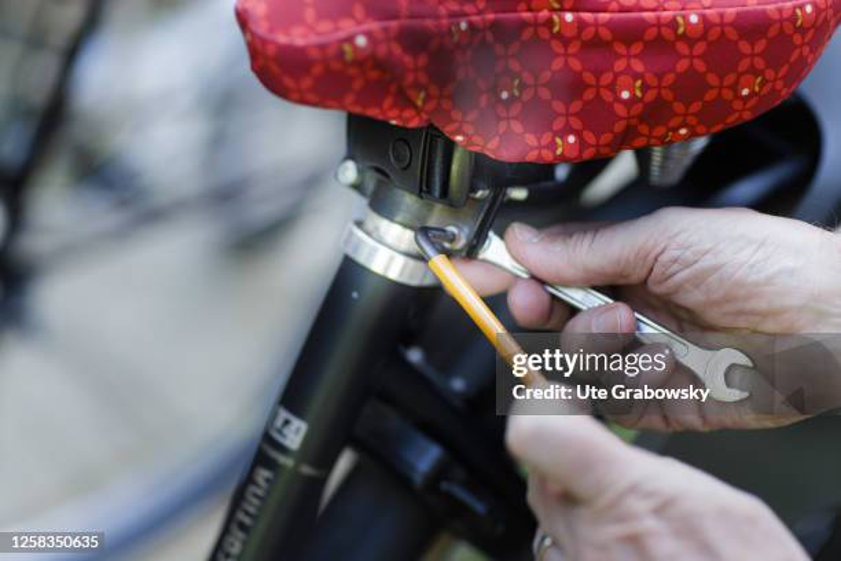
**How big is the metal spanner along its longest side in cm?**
Roughly 12.0cm at its longest.

